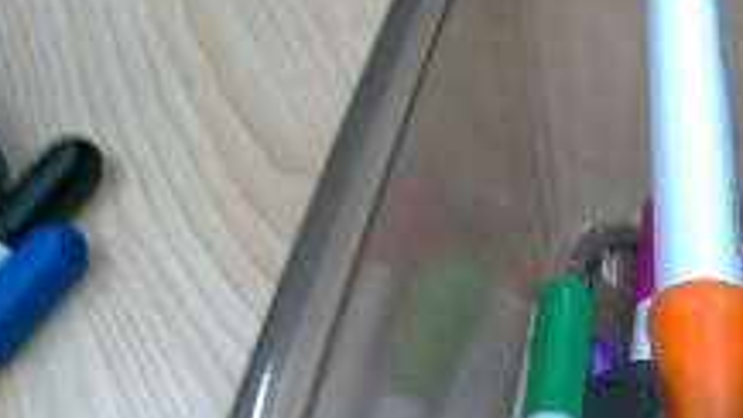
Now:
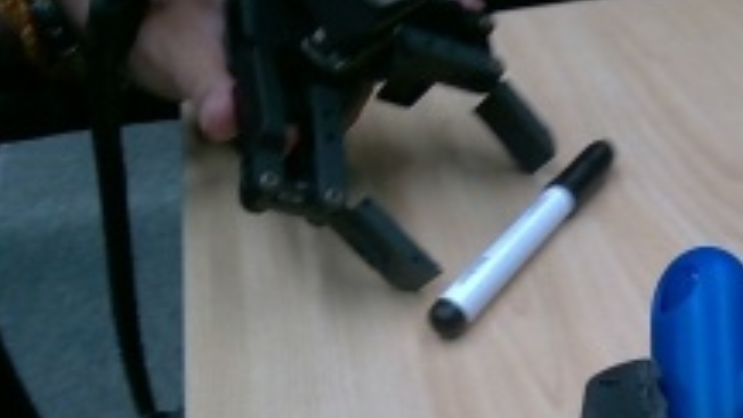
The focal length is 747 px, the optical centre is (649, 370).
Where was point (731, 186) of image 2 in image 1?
[278, 185]
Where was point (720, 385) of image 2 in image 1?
moved
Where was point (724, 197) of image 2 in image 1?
[264, 205]
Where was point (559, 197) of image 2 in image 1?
out of view
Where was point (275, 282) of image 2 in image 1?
out of view
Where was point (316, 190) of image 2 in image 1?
out of view
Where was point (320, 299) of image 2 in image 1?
out of view
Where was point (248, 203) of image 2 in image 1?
out of view
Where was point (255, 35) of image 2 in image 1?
out of view
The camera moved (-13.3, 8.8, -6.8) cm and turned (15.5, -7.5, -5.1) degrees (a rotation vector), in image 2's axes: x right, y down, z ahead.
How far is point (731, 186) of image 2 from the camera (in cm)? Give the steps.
In image 1: (278, 185)
Lens distortion: small
Without the rotation = (278, 185) rotated by (-15.5, 7.5, 5.1) degrees = (411, 370)
Shift in x = 411 - 731 = -320 px
Pixels from centre = 411 - 649 = -238 px
Depth = (focal length * move right - pixels from centre * move ahead) / shift = (747 * (-13.3) - (-238) * (-6.8)) / (-320) = (-9935.1 - 1618.4) / (-320) = -11553.5 / (-320) = 36.1 cm
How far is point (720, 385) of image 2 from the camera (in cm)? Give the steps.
In image 1: it moved, so can't triangulate
Estimated depth ~ 10.4 cm
